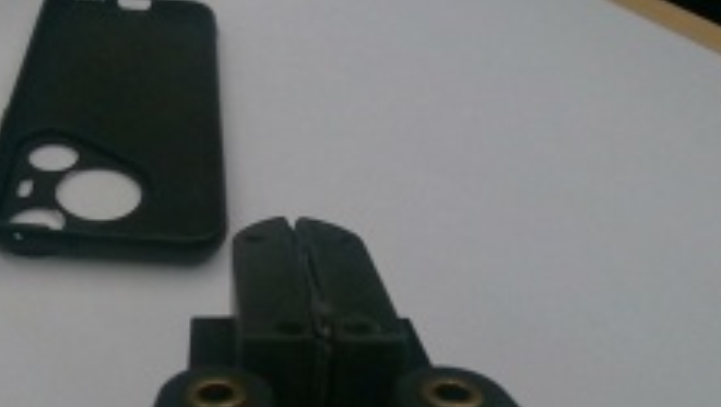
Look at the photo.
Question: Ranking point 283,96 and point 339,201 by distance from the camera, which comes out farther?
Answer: point 283,96

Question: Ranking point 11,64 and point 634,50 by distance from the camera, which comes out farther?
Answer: point 634,50

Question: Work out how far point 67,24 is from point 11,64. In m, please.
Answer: 0.04

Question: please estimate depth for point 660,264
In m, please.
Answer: 0.28

